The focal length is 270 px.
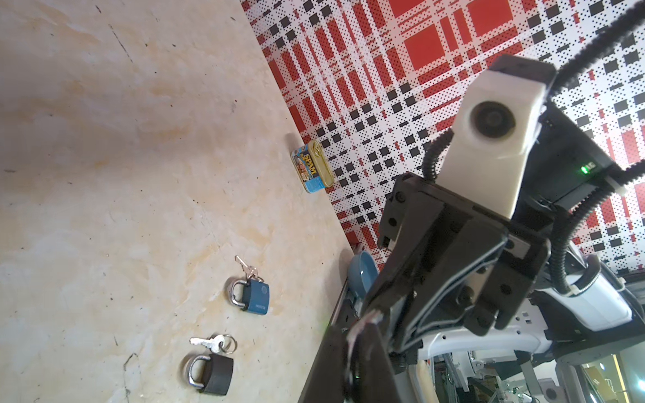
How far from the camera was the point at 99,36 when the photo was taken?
12.46 inches

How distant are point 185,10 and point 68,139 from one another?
29.6 cm

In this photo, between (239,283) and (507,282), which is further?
(239,283)

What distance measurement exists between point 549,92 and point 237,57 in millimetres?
534

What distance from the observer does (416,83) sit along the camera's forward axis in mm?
606

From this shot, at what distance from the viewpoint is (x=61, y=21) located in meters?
0.289

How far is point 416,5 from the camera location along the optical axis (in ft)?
1.826

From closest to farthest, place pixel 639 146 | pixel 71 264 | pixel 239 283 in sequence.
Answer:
pixel 71 264 < pixel 239 283 < pixel 639 146

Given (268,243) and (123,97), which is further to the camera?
(268,243)

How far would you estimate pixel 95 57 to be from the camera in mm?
307

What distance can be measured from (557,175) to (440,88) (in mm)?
477

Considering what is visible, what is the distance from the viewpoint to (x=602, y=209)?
1.864ft

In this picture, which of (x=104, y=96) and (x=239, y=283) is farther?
(x=239, y=283)

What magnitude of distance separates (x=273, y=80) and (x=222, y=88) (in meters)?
0.189

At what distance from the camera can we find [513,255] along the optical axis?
0.521ft

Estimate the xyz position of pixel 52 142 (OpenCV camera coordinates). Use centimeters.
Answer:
(-22.4, -4.7, 25.5)

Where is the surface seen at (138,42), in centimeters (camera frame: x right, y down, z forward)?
(-22.5, -18.5, 35.6)

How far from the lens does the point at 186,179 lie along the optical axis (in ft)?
1.170

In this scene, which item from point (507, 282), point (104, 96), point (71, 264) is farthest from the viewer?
point (104, 96)

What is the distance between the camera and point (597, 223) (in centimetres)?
58.0

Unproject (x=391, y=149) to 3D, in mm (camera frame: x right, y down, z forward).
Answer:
(177, -123, 675)

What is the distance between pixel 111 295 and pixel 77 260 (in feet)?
0.122

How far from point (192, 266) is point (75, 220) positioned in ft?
0.362
